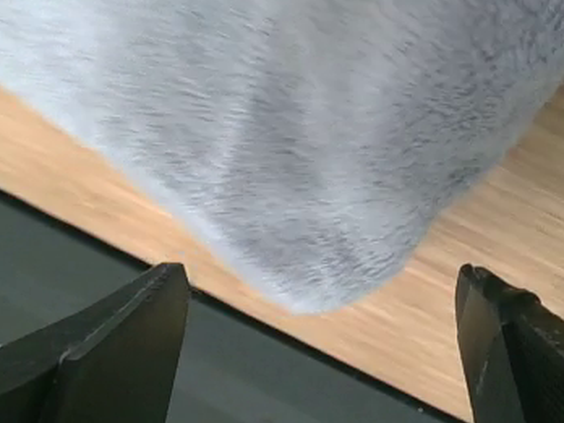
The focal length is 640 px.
| sensor-to-spot at <555, 376> distance | 3.2 in |
| nearest to cam (the spot at <352, 357>|the spot at <556, 125>) | The spot at <556, 125> |
| the spot at <368, 339> camera range | 8.8 in |
| d(the spot at <149, 159>, the spot at <556, 125>) | 4.2 in |
| the spot at <444, 230> observed depth | 7.1 in |
